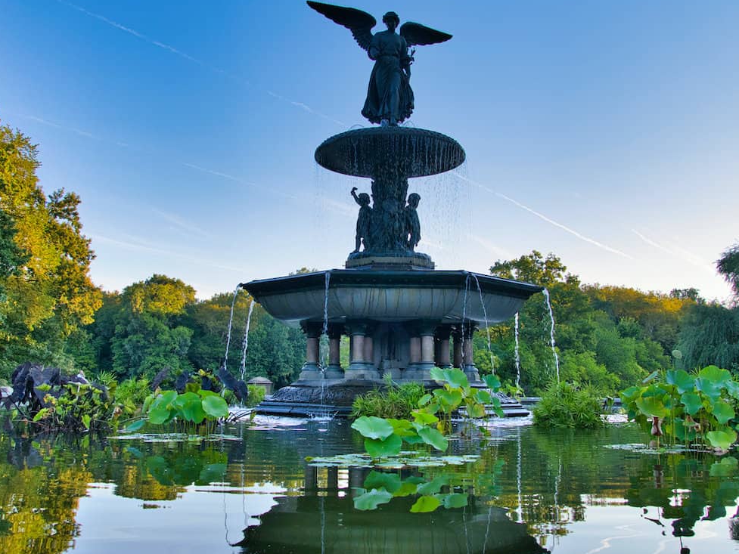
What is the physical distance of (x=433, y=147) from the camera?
544 inches

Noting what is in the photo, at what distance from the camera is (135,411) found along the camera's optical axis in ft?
30.7

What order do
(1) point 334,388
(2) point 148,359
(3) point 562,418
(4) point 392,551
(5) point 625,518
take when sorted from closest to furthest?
(4) point 392,551 < (5) point 625,518 < (3) point 562,418 < (1) point 334,388 < (2) point 148,359

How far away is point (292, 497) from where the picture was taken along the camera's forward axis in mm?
3391

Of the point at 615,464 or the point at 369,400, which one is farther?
the point at 369,400

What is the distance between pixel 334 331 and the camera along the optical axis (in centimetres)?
1372

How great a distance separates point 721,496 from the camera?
3.45 m

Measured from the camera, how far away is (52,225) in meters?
30.3

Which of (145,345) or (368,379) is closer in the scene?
(368,379)

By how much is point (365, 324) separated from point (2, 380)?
1947 centimetres

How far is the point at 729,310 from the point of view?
97.7ft

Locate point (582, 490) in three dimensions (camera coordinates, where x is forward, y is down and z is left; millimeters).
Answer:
(3708, 1119, -1118)

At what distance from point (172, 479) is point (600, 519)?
92.0 inches

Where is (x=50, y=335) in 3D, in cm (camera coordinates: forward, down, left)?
(2967, 246, 1351)

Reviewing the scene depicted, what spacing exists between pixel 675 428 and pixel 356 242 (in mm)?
9105

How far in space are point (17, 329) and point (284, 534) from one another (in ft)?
93.1

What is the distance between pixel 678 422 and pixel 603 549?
13.2 ft

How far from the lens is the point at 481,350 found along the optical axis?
3319cm

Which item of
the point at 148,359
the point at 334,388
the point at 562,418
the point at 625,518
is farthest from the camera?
the point at 148,359

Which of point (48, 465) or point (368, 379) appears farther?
point (368, 379)

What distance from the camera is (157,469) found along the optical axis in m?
4.38

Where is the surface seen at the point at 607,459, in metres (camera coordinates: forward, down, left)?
(5.18, 1.34, -1.74)

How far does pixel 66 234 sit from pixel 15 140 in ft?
14.3
